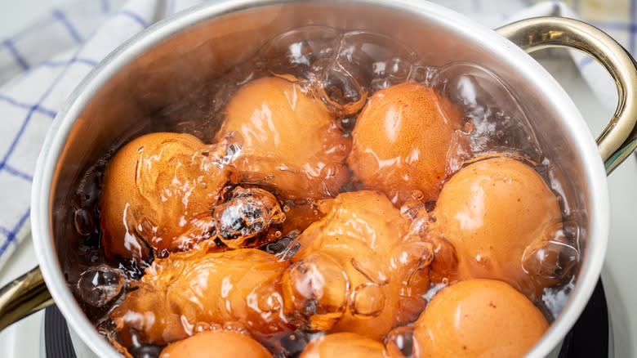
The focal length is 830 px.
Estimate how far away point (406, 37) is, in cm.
31.3
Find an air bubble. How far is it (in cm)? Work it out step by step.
Location: (315, 292)
Opposite edges: (314, 330), (315, 255)
Span in the image = √((315 − 314)² + (330 − 255)²) = 75 px
True span ≈ 2.4 cm
Distance from the camera = focal length × true span / span in the image = 830 × 2.4 / 75 = 26.6 cm
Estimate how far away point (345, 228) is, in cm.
28.2
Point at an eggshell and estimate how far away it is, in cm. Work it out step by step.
Location: (498, 222)
Opposite edges: (469, 165), (537, 297)
Span in the image = √((537 − 469)² + (297 − 165)²) = 148 px
True span ≈ 5.0 cm
Distance from the camera = focal length × true span / span in the image = 830 × 5.0 / 148 = 28.0 cm
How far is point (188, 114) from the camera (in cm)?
33.1
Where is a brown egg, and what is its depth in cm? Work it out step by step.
Location: (204, 296)
Opposite edges: (113, 311), (279, 284)
Span in the image = √((279 − 113)² + (311 − 284)²) = 168 px
True span ≈ 5.5 cm
Distance from the camera = focal length × true span / span in the image = 830 × 5.5 / 168 = 27.2 cm
